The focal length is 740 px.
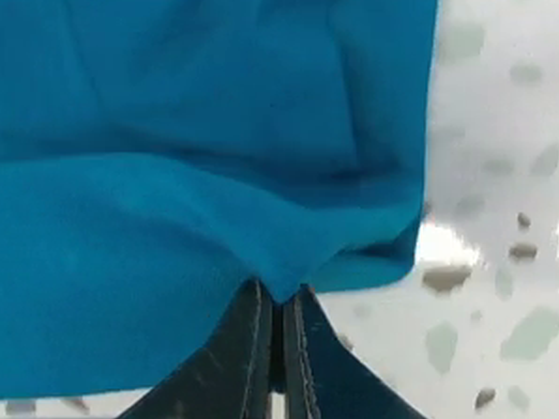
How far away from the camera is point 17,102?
1.043ft

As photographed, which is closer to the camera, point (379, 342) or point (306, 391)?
point (306, 391)

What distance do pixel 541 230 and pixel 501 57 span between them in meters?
0.07

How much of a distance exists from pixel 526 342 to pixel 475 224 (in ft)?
0.17

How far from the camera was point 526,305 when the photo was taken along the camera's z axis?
0.29 metres

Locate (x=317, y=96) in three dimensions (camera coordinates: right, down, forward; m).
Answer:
(0.015, -0.043, 0.283)

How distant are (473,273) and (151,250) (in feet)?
0.56

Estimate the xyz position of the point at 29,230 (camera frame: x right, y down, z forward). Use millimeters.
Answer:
(-56, 5, 165)

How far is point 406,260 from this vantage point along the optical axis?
11.43 inches

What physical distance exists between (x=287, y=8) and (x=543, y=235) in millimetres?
131

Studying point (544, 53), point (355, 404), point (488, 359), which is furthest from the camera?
point (488, 359)

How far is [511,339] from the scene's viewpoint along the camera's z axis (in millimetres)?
295

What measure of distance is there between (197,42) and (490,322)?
0.16 m

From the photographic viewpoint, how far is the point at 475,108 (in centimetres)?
27.7

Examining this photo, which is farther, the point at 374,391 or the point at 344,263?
the point at 344,263

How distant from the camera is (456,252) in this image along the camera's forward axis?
0.958 feet

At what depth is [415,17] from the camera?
27.3 centimetres

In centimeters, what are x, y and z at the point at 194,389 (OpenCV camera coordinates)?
(-1.0, 2.2, 8.9)

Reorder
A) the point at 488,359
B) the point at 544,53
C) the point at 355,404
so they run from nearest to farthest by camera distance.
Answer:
the point at 355,404 < the point at 544,53 < the point at 488,359

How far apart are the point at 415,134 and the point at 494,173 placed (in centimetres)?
3.4

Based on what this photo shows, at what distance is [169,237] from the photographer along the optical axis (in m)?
0.16

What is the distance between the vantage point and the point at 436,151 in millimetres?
285

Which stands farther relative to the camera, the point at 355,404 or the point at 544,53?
the point at 544,53
